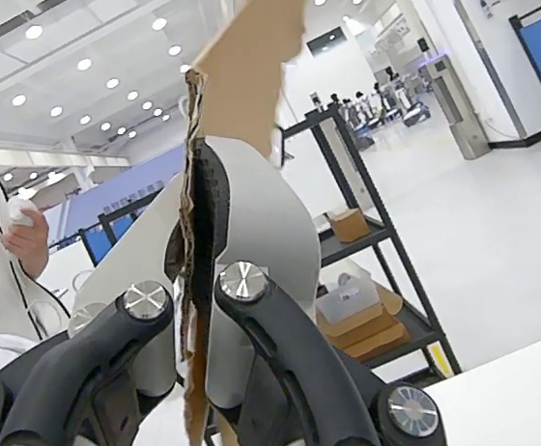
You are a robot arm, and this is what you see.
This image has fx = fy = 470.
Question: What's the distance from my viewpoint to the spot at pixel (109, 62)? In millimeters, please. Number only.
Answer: 5080

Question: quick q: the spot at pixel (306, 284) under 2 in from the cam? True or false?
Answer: False.

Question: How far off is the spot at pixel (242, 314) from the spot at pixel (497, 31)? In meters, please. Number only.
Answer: 3.983

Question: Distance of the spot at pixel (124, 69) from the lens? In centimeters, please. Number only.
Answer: 515.5

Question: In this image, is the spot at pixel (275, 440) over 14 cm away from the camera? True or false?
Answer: False.

